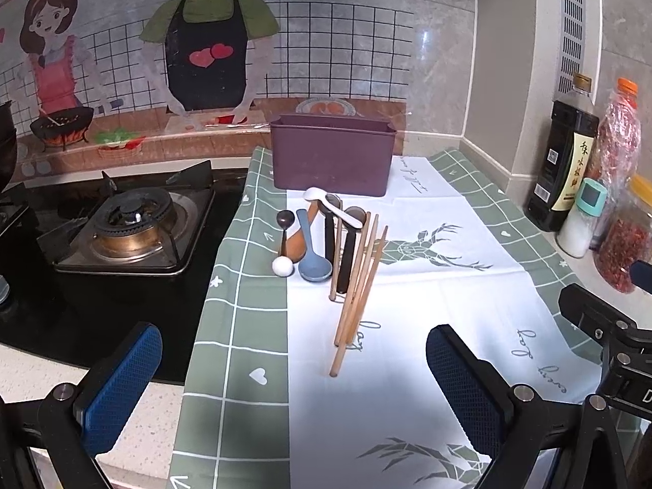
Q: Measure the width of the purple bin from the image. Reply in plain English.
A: The true width of the purple bin is 18.1 centimetres.
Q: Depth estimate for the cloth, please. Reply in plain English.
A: Measured from the camera, the cloth is 22.3 centimetres away.
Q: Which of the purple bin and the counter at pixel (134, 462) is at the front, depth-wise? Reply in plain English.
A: In the comparison between the purple bin and the counter, the closer to the camera is the counter.
